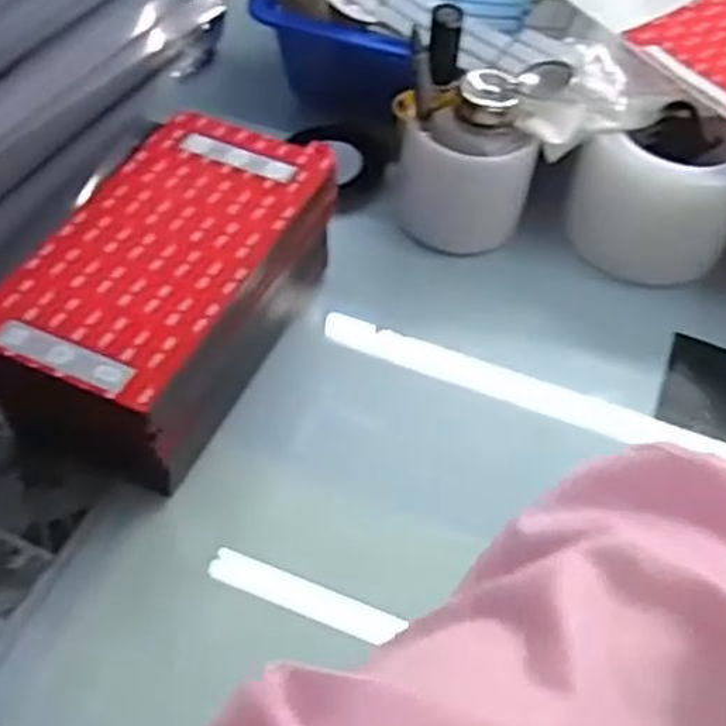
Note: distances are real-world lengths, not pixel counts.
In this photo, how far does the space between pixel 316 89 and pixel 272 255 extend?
249mm

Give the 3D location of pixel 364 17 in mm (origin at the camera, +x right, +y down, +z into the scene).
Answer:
(1, -237, 625)

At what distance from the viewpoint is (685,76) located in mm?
578

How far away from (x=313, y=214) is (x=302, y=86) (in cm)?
21.0

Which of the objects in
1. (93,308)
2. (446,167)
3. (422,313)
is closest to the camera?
(93,308)

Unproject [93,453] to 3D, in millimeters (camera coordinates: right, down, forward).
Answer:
(-143, 48, 489)

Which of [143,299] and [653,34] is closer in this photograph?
[143,299]

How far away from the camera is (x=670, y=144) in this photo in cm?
60.7

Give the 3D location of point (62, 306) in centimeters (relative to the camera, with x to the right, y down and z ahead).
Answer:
(-13.9, -2.6, 42.5)

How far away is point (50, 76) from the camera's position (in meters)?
0.476

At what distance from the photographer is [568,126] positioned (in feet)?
1.900

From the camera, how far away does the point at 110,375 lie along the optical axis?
404 millimetres

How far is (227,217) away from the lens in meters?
0.478

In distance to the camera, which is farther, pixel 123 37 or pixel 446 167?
pixel 446 167

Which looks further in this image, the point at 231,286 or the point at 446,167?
the point at 446,167

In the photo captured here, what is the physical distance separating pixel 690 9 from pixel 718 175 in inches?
6.00

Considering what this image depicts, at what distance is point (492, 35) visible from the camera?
1.990 ft

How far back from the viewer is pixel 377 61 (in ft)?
2.068

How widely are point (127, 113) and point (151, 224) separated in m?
0.151

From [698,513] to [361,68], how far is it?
1.355 ft

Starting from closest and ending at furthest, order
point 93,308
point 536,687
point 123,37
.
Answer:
1. point 536,687
2. point 93,308
3. point 123,37

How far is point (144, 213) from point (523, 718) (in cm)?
31.2

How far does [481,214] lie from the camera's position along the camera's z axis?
59.8 cm
